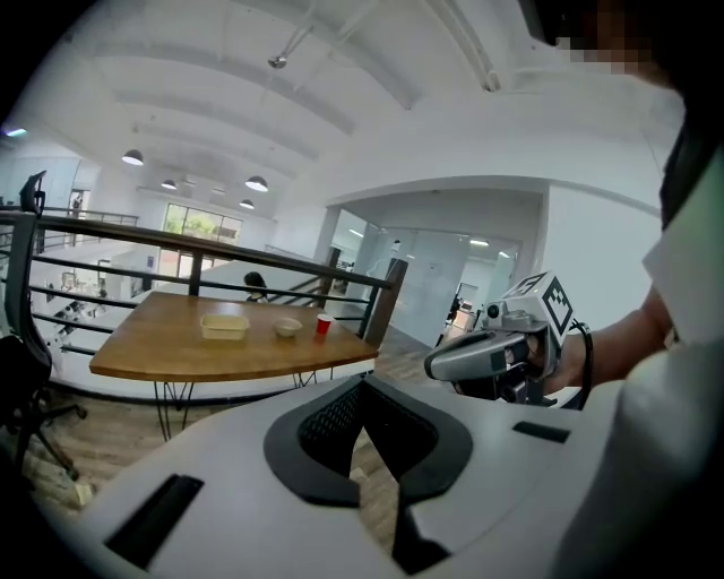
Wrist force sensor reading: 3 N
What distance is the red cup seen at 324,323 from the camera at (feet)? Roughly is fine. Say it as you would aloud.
three feet
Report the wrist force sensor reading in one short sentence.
The wrist force sensor reads 3 N.
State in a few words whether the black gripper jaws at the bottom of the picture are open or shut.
Open, with a gap between
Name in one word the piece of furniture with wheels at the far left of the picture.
Chair
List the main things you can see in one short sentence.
A wooden table holds a pale yellow tray, a bowl and a red cup, with a railing behind it, an office chair to the left and a hand-held gripper device to the right.
